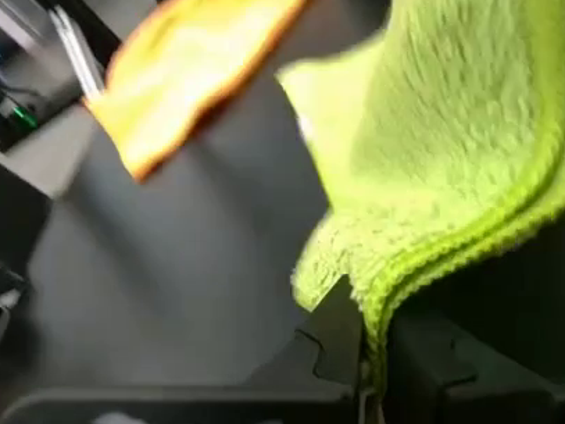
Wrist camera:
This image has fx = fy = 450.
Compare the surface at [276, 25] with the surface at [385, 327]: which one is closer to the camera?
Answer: The surface at [385, 327].
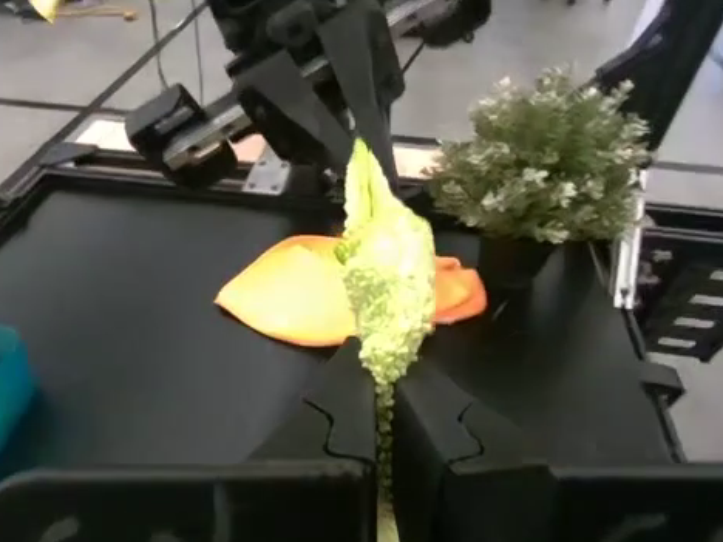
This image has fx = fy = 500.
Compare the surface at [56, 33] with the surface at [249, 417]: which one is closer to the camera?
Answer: The surface at [249, 417].
